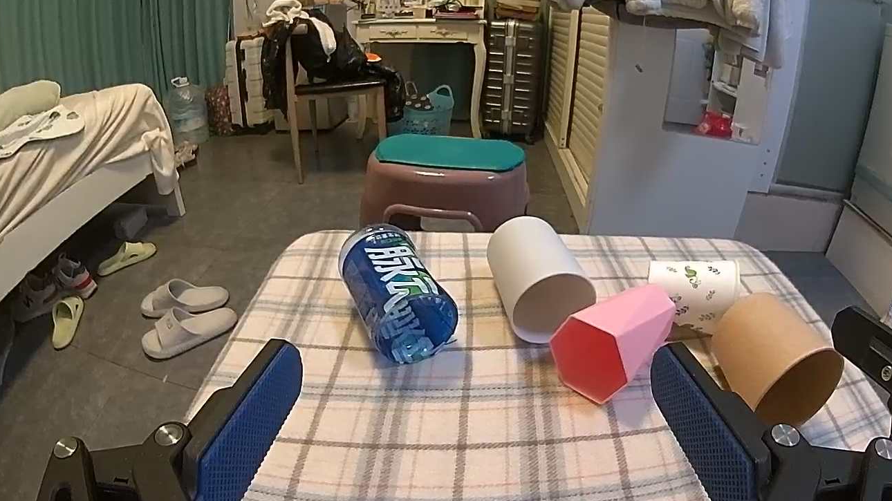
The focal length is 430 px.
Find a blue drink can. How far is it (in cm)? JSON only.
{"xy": [397, 300], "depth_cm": 28.0}
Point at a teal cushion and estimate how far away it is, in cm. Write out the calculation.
Position in the image: (452, 153)
Edges: (376, 147), (524, 158)
Size in pixels = √((524 - 376)² + (158 - 147)²) = 148 px
Actual size ≈ 31.2 cm
Depth = focal length × actual size / size in pixels = 430 × 31.2 / 148 = 90.6 cm
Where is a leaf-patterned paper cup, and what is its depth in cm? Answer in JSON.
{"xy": [695, 290], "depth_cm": 32.1}
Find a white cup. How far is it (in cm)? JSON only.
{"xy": [540, 276], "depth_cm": 30.8}
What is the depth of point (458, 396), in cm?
28.5
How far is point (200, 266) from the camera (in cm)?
123.9
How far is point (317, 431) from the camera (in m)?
0.247
